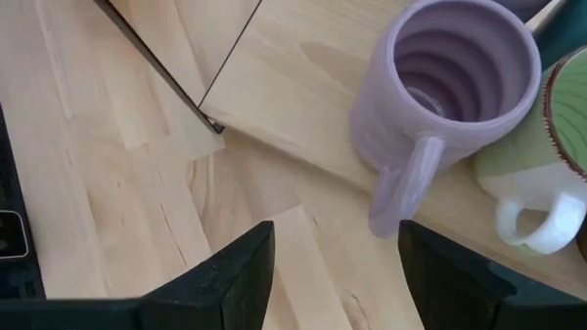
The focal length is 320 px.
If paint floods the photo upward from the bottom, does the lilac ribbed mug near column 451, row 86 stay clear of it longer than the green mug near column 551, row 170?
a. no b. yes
b

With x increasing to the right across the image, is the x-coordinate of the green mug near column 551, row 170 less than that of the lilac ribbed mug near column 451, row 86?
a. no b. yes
a

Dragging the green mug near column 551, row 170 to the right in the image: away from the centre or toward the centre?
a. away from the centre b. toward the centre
a

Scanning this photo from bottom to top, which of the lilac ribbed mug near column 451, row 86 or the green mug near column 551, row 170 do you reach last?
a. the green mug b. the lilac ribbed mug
b

